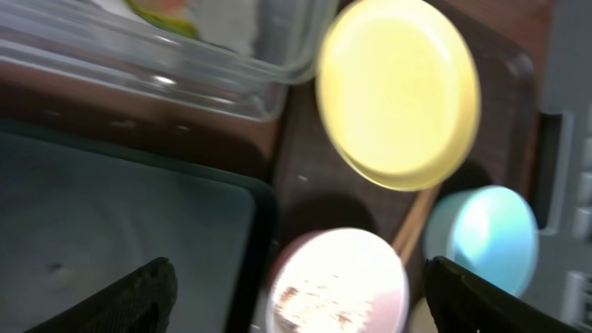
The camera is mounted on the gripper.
(1) Please report the left/right offset of the blue bowl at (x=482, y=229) from the gripper. In centimeters, please.
Solution: Right by 20.9cm.
(2) Along the approach axis only, how far from the fingertips to the blue bowl in centimeters?
Solution: 20.3cm.
